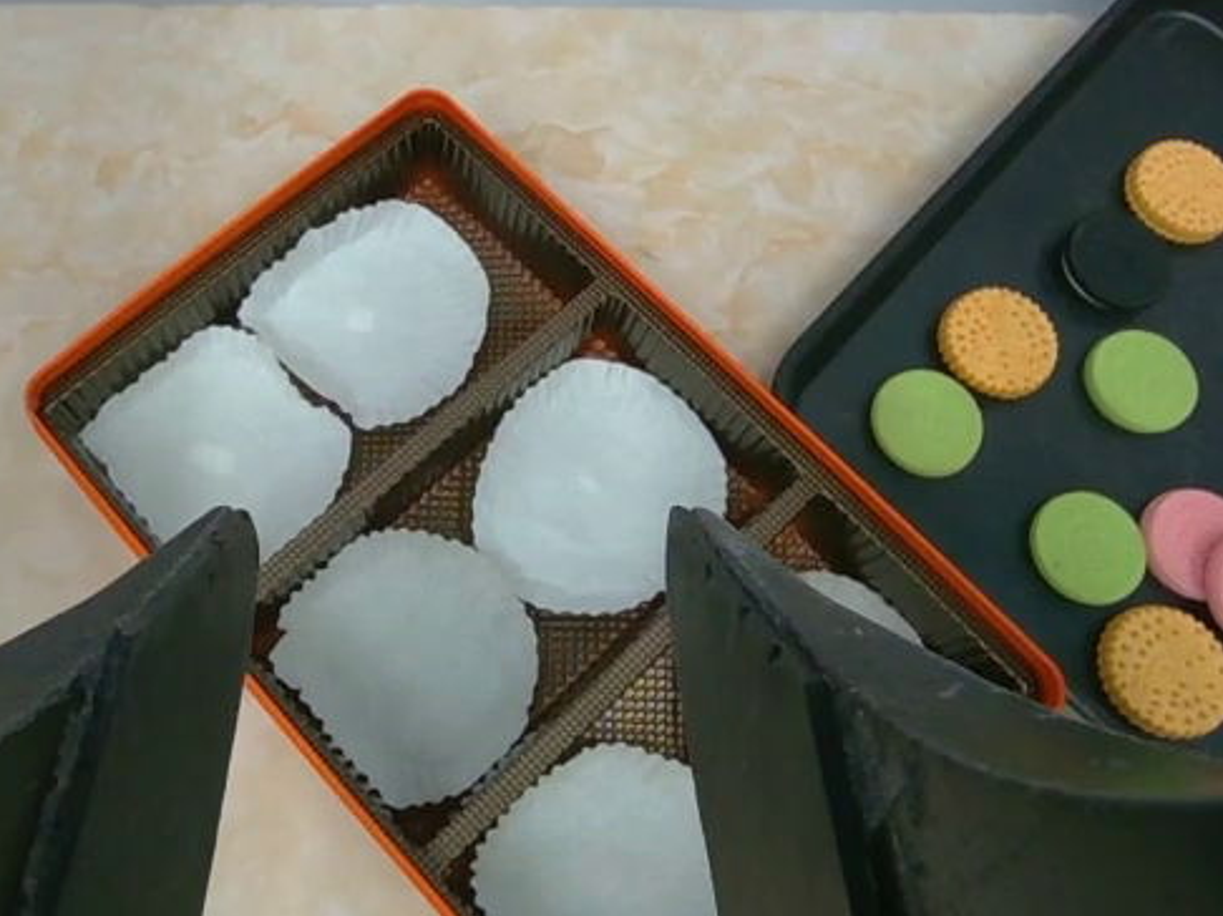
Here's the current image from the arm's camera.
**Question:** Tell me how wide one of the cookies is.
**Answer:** Measured across, one of the cookies comes to 0.047 m.

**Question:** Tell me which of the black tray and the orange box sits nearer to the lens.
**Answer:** Of the orange box and the black tray, the one nearer the lens is the orange box.

